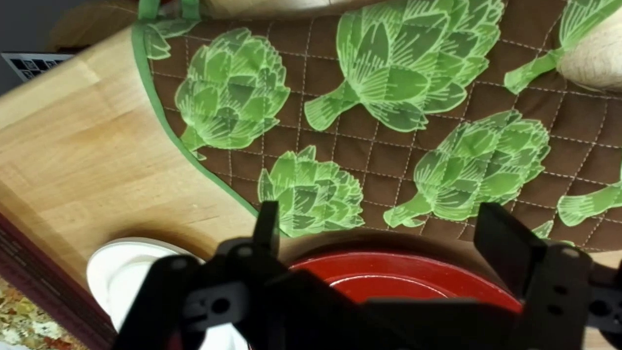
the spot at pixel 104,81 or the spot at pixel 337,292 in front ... the spot at pixel 337,292
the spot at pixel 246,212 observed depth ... 0.293 m
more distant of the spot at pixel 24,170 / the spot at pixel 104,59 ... the spot at pixel 24,170
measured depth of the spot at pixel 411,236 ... 0.265 m
